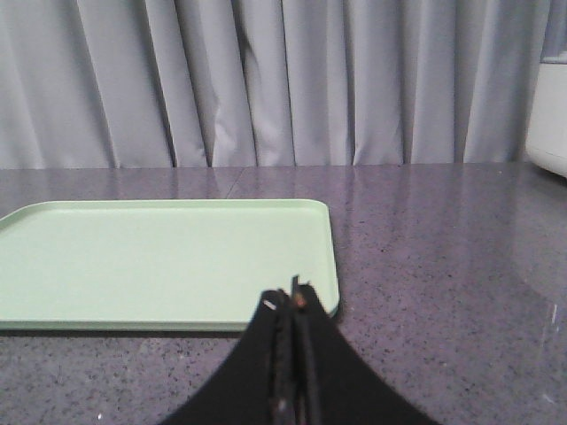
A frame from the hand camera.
The spot at [275, 284] appears at a camera distance of 36.4cm.
In this photo, of the spot at [325, 215] and the spot at [366, 36], the more distant one is the spot at [366, 36].
The distance of the spot at [275, 284] from the spot at [65, 108] is about 59.5cm.
